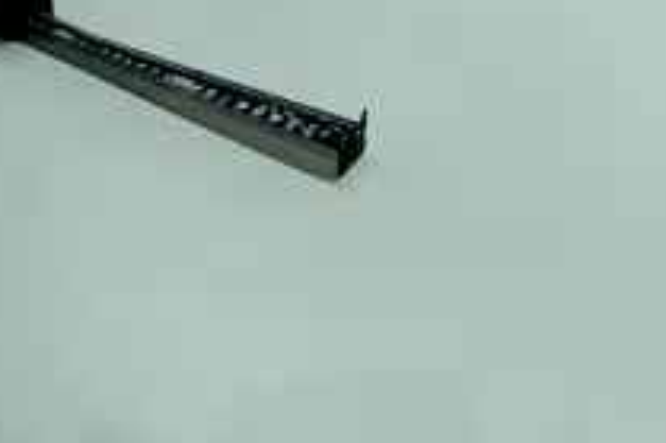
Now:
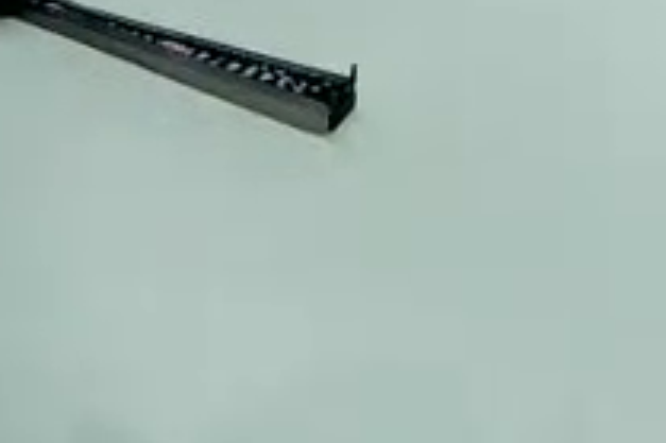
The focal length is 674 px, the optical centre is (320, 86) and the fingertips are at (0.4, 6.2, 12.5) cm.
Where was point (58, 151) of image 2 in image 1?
[62, 184]
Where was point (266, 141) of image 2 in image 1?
[273, 176]
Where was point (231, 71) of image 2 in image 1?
[239, 110]
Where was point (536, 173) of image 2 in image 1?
[545, 214]
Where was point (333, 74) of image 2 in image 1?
[343, 119]
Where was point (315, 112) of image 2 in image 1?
[324, 156]
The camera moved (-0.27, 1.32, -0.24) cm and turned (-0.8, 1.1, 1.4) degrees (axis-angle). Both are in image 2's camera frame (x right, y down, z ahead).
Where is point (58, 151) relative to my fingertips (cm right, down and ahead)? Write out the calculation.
Same point in image 1: (62, 184)
Lens distortion: too large to triangulate
Estimated depth ≈ 30.1 cm
Right of the camera ≈ -12.4 cm
Down from the camera ≈ 3.1 cm
Offset = (right, down, depth) − fingertips = (-12.4, 3.1, 30.1) − (0.4, 6.2, 12.5) = (-12.8, -3.1, 17.6) cm
If I closed now, would that point be between the fingertips? no
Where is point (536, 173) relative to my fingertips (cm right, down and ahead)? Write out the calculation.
Same point in image 1: (545, 214)
Lens distortion: too large to triangulate
Estimated depth ≈ 28.8 cm
Right of the camera ≈ 9.7 cm
Down from the camera ≈ 3.9 cm
Offset = (right, down, depth) − fingertips = (9.7, 3.9, 28.8) − (0.4, 6.2, 12.5) = (9.3, -2.3, 16.3) cm
If I closed now, would that point be between the fingertips? no
